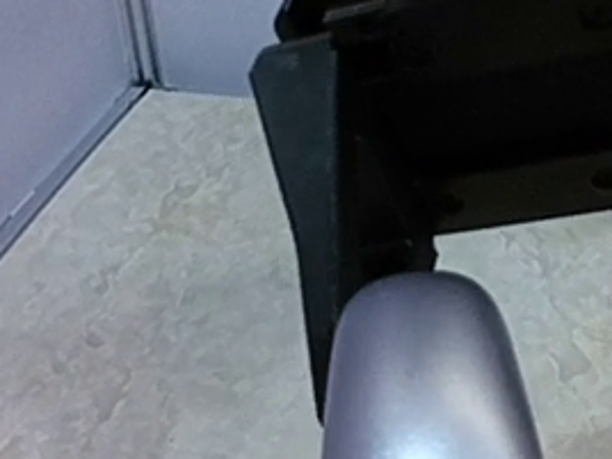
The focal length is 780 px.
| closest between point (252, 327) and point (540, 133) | point (540, 133) |
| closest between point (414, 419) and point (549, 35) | point (414, 419) |
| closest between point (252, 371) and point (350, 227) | point (350, 227) |
